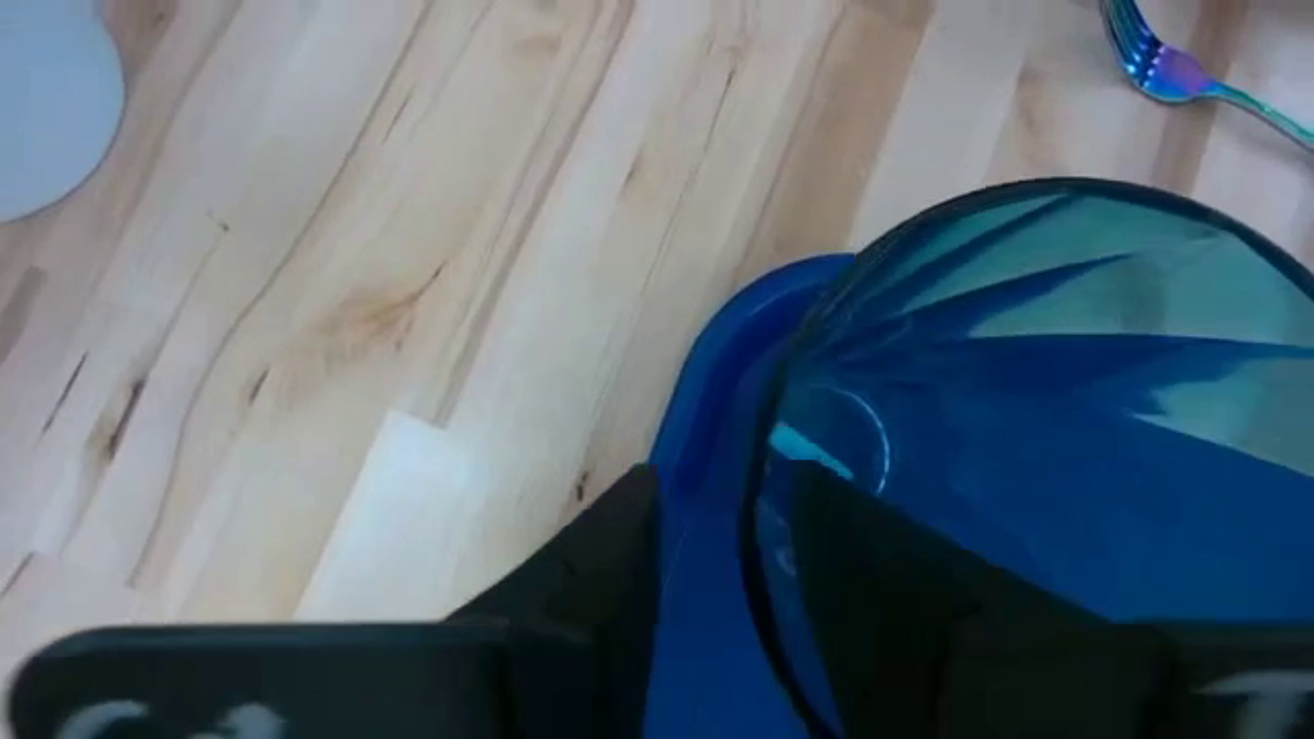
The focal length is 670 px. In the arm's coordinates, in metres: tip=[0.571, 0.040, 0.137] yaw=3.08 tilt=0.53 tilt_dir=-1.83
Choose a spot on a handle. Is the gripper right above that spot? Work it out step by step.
Handle: pixel (1234, 95)
Where the gripper would land: (651, 492)
Error right in the picture ~ 0.242 m
Error up in the picture ~ 0.162 m
Picture right, in the arm's axes = (cos(yaw), sin(yaw)) = (cos(3.08), sin(3.08)) = (-0.998, 0.062)
Picture up, in the arm's axes = (-sin(yaw), cos(yaw)) = (-0.062, -0.998)
Move = error right * picture right + error up * picture up = 0.242 * (-0.998, 0.062) + 0.162 * (-0.062, -0.998) = (-0.252, -0.147) m
New position = tip + move = (0.571, 0.040) + (-0.252, -0.147) = (0.319, -0.107) m
Distance to move = sqrt((-0.252)**2 + (-0.147)**2) = 0.292 m
Lined up (within 0.02 m)? 0.292 >= 0.02, so no
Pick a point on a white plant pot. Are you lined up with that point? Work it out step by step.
White plant pot: pixel (62, 70)
Where the gripper would land: (651, 492)
Error right in the picture ~ -0.195 m
Error up in the picture ~ 0.135 m
Picture right, in the arm's axes = (cos(yaw), sin(yaw)) = (cos(3.08), sin(3.08)) = (-0.998, 0.062)
Picture up, in the arm's axes = (-sin(yaw), cos(yaw)) = (-0.062, -0.998)
Move = error right * picture right + error up * picture up = -0.195 * (-0.998, 0.062) + 0.135 * (-0.062, -0.998) = (0.186, -0.147) m
New position = tip + move = (0.571, 0.040) + (0.186, -0.147) = (0.757, -0.107) m
Distance to move = sqrt(0.186**2 + (-0.147)**2) = 0.237 m
Lined up (within 0.02 m)? 0.237 >= 0.02, so no
